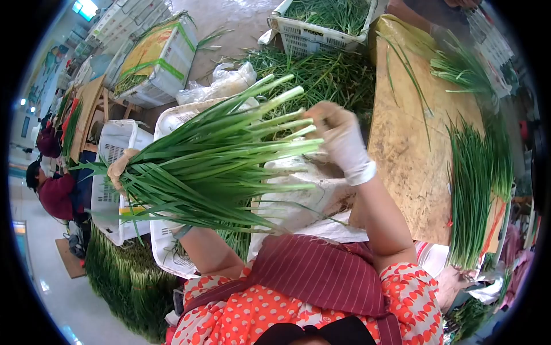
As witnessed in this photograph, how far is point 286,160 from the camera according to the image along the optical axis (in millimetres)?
442

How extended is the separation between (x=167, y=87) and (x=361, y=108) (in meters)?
1.068

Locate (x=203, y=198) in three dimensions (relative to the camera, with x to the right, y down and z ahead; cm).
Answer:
(-8.6, 3.1, 19.1)

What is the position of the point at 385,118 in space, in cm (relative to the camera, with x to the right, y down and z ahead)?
(26.8, -13.1, 36.3)

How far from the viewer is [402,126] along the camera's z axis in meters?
0.356

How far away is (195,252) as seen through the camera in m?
0.273

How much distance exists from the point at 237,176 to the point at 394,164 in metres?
0.350

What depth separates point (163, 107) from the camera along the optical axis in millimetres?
1002

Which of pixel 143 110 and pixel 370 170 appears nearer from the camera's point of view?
pixel 370 170

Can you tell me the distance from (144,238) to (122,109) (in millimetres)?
1017

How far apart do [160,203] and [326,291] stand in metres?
0.246

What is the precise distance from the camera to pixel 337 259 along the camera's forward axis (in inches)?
8.87

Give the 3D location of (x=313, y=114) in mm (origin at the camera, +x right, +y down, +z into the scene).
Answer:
(46, -73, 214)

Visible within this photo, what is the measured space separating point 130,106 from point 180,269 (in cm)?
116.5

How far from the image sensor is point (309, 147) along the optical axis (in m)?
0.196

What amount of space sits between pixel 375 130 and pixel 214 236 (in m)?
0.414

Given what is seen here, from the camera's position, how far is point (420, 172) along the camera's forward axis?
0.332 metres

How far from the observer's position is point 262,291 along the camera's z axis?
0.633 ft

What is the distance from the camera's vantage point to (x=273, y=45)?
3.152 feet
